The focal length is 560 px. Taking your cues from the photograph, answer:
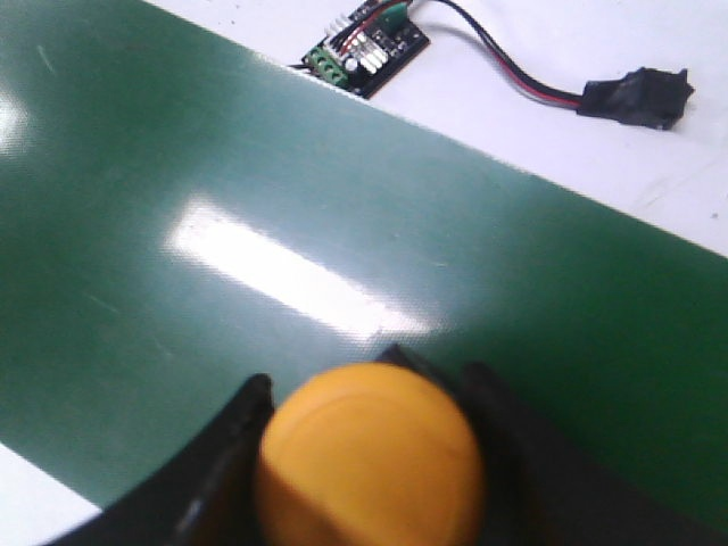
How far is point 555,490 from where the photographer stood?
0.230 feet

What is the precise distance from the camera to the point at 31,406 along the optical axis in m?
0.177

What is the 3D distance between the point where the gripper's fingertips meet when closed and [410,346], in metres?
0.050

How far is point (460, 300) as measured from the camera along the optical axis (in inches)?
6.48

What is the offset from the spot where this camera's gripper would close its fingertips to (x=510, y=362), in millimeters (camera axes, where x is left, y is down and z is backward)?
(-40, -3, -43)

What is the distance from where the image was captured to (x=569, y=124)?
0.240 m

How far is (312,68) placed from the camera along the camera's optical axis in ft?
0.830

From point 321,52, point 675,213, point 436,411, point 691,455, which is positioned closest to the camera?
point 436,411

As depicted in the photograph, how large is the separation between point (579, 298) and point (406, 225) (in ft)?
0.177

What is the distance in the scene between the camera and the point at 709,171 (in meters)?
0.230

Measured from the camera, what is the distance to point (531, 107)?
0.243m

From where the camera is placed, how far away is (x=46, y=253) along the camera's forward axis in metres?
0.185

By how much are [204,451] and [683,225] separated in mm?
214

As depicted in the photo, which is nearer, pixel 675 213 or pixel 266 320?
pixel 266 320

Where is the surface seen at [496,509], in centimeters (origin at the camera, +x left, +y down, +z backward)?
(-1.7, 3.1, -7.1)

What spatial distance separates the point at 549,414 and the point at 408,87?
6.17 inches

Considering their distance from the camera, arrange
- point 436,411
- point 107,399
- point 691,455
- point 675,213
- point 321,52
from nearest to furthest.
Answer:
point 436,411 → point 691,455 → point 107,399 → point 675,213 → point 321,52

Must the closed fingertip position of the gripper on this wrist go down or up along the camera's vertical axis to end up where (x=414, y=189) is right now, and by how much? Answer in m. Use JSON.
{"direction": "up", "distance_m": 0.054}

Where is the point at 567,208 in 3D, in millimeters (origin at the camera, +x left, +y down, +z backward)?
(-61, -15, -165)

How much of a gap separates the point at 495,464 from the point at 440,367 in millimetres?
85

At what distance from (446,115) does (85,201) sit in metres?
0.149

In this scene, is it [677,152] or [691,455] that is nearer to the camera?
[691,455]

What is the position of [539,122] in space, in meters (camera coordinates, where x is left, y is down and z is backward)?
(-0.077, -0.059, -0.242)

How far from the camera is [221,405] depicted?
169mm

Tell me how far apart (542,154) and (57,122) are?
18.6 centimetres

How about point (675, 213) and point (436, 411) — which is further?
point (675, 213)

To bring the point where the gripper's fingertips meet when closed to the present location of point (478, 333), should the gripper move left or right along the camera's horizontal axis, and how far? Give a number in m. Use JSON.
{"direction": "right", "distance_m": 0.031}
